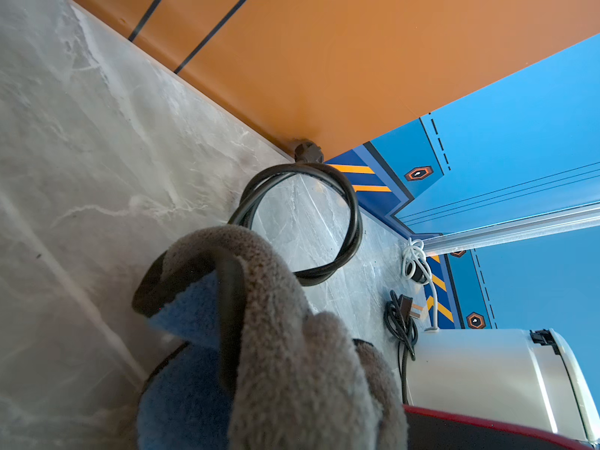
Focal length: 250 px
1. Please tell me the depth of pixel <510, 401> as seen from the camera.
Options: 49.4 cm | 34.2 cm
34.2 cm
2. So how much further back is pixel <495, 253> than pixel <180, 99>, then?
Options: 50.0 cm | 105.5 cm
50.0 cm
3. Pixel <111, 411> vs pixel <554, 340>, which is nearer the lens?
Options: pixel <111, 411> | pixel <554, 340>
pixel <111, 411>
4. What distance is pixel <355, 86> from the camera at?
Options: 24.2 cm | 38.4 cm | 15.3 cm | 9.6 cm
24.2 cm
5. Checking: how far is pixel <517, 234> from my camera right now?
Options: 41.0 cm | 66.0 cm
66.0 cm
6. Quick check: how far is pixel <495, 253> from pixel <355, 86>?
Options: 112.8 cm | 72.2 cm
72.2 cm
